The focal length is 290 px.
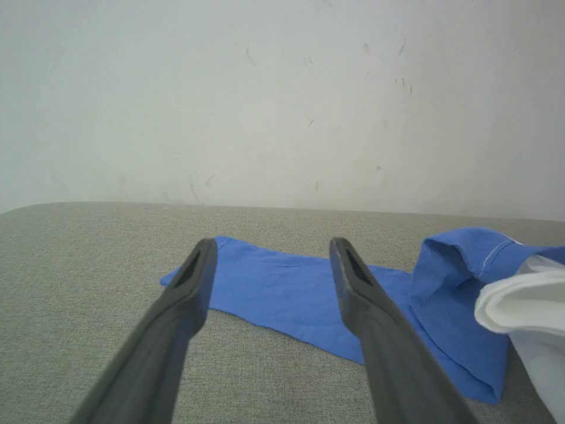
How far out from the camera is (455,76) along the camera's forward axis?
20.72 inches

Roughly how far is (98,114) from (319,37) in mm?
426

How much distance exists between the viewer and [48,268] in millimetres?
307

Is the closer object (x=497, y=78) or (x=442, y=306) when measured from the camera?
(x=442, y=306)

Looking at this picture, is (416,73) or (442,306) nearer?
(442,306)

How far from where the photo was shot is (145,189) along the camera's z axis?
61.1cm

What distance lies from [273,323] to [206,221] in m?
0.21

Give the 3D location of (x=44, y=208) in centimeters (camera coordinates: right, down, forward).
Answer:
(-37.8, -0.5, 45.6)

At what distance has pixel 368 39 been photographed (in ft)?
1.62

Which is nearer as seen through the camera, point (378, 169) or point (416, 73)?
point (416, 73)

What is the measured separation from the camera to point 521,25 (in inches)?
19.15

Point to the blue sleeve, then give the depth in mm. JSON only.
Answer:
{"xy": [286, 288], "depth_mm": 290}

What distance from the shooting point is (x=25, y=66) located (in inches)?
19.27

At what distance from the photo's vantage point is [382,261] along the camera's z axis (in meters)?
0.35

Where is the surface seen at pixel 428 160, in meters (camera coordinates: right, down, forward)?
(0.303, -0.107, 0.603)

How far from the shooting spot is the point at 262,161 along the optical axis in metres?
0.59

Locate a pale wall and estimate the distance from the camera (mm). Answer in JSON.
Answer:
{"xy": [286, 88], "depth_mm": 528}

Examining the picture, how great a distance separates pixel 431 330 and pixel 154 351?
25.3cm

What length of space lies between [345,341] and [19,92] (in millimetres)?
678
